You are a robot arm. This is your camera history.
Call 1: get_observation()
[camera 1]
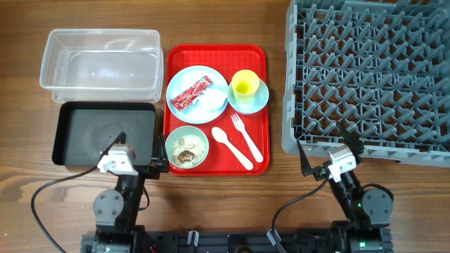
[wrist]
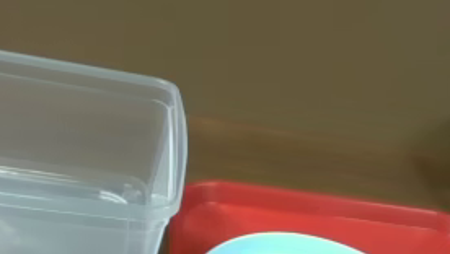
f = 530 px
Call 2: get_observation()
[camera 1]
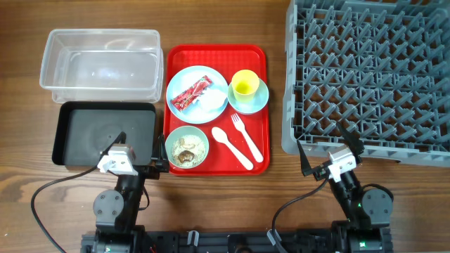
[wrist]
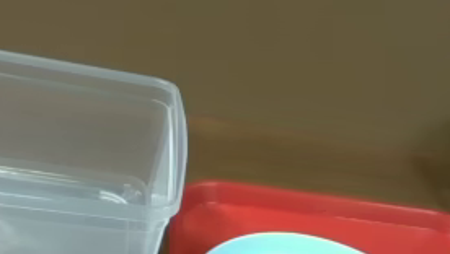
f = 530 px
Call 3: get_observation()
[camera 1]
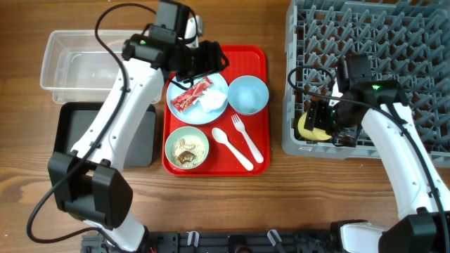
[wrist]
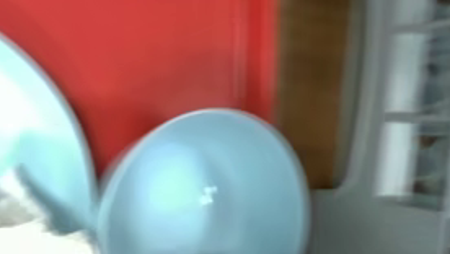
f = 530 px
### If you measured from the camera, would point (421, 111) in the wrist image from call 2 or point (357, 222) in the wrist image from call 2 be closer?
point (357, 222) in the wrist image from call 2

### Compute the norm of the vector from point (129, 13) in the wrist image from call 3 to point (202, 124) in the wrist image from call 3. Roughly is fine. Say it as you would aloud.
seven centimetres

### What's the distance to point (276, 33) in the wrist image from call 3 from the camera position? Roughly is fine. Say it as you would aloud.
thirty-four centimetres

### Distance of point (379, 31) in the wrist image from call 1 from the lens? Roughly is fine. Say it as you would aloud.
sixty-one centimetres

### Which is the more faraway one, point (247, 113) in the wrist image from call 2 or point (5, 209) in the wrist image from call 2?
point (247, 113) in the wrist image from call 2

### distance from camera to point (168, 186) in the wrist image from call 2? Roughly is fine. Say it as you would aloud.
twenty-nine centimetres

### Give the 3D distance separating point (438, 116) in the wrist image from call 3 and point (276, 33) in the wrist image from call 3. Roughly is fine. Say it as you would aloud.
eleven centimetres

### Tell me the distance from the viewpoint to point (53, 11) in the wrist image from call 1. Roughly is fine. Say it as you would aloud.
fifty-seven centimetres

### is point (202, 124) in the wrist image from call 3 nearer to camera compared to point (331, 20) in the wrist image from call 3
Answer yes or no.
yes

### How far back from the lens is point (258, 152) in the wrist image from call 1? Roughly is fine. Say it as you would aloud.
fifty-eight centimetres

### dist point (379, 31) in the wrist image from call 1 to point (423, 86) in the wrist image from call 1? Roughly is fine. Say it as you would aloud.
nine centimetres

